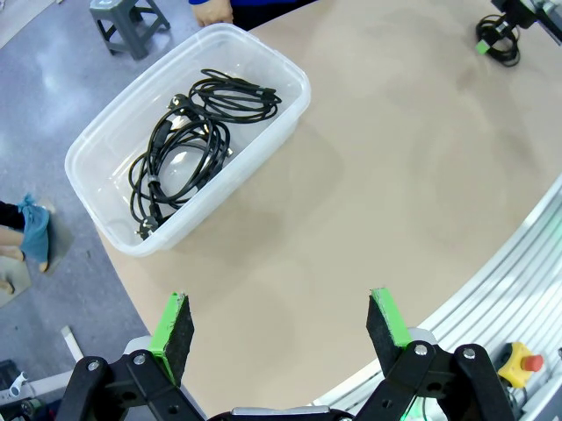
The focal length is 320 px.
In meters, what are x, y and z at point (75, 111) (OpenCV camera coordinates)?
(-1.235, -0.630, 1.569)

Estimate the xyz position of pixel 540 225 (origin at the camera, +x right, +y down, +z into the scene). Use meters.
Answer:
(0.631, 0.023, 0.586)

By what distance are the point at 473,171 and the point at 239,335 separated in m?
0.463

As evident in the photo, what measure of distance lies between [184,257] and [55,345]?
1.460 metres

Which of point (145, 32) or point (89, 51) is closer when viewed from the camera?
point (145, 32)

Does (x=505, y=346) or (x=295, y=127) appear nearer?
(x=295, y=127)

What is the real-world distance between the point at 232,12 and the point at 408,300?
73.0 centimetres

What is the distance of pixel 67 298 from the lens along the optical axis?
4.388 feet

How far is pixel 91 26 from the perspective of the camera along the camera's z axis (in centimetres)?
174.0

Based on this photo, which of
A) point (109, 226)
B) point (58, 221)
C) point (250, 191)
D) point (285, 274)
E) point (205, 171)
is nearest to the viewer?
point (109, 226)

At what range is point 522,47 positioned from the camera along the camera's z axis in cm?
53.4

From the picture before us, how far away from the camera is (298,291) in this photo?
443 millimetres

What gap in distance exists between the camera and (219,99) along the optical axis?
0.461 metres

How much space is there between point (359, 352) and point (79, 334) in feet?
4.834

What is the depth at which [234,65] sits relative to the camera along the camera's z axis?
1.617 feet

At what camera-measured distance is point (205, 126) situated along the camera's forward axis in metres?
0.472

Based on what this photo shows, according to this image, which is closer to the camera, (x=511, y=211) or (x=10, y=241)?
(x=511, y=211)

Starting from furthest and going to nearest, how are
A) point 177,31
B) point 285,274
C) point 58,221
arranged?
point 177,31 > point 58,221 > point 285,274

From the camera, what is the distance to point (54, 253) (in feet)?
4.574

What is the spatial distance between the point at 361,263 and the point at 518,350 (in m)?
0.436

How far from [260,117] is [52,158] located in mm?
1705

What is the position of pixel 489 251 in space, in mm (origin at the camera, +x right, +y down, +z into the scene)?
(343, 57, 440)

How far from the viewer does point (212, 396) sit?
1.355 feet
